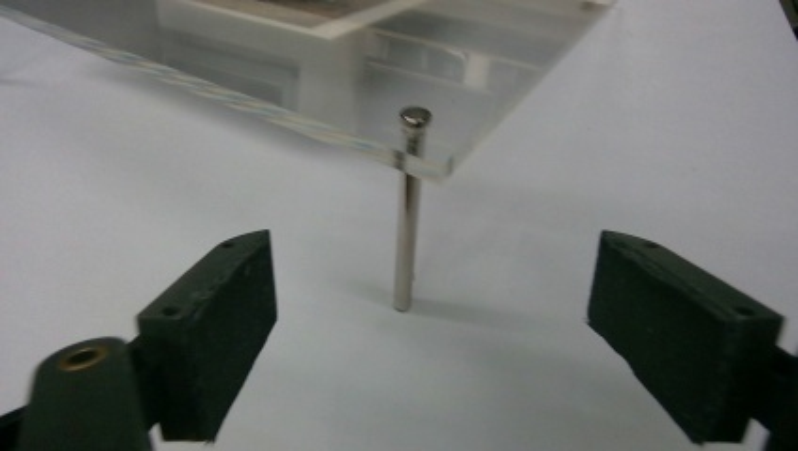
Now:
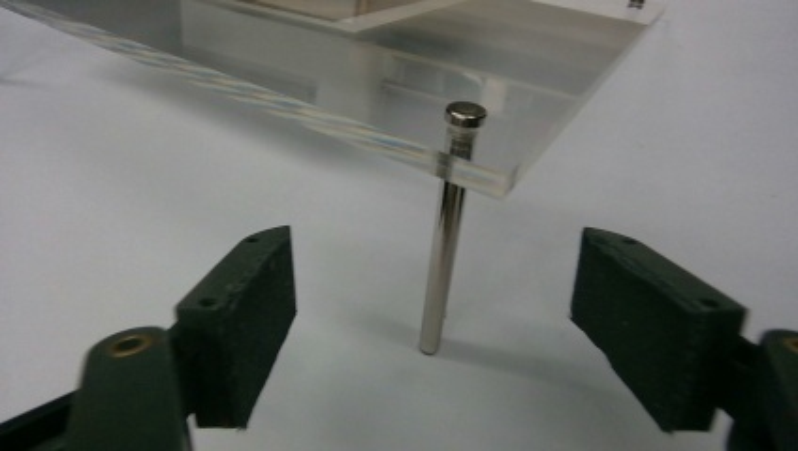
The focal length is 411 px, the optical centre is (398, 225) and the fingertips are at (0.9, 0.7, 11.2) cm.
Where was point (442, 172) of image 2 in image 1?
[399, 165]
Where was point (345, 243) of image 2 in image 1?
[327, 222]
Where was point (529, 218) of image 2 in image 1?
[490, 194]
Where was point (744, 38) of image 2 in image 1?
[687, 25]
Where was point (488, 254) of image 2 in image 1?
[453, 225]
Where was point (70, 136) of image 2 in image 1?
[74, 134]
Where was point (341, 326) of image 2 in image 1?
[324, 290]
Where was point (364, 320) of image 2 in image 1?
[341, 283]
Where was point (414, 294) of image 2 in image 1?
[388, 261]
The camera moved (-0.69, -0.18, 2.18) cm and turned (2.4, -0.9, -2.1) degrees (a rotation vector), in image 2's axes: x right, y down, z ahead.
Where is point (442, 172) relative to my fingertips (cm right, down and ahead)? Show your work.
Match in image 1: (399, 165)
Lens distortion: small
Corrected for the turn = (399, 165) rotated by (-2.4, 0.9, 2.1) degrees = (407, 183)
Shift in x = 407 - 442 = -35 px
Pixels from centre = 407 - 398 = 9 px
Depth = (focal length × move right - pixels from centre × move ahead) / shift = (411 × (-0.69) - 9 × 2.18) / (-35) = (-283.59 - 19.62) / (-35) = -303.21 / (-35) = 8.7 cm
Right of the camera = (x - centre x) × depth / focal length = (442 - 398) × 8.7 / 411 = 0.9 cm
Down from the camera = (y - centre y) × depth / focal length = (172 - 225) × 8.7 / 411 = -1.1 cm
From the fingertips = (right, down, depth) - fingertips = (0.9, -1.1, 8.7) - (0.9, 0.7, 11.2) = (0.0, -1.8, -2.5) cm
Between the fingers? no
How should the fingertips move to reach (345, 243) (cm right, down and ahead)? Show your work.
Match in image 1: (327, 222)
Lens distortion: small, but the shift is too small to rely on once the turn is undone
Depth by eye ≈ 14.3 cm
Right of the camera = (x - centre x) × depth / focal length = (345 - 398) × 14.3 / 411 = -1.8 cm
Down from the camera = (y - centre y) × depth / focal length = (243 - 225) × 14.3 / 411 = 0.6 cm
From the fingertips = (right, down, depth) - fingertips = (-1.8, 0.6, 14.3) - (0.9, 0.7, 11.2) = (-2.7, -0.1, 3.1) cm
Between the fingers? no
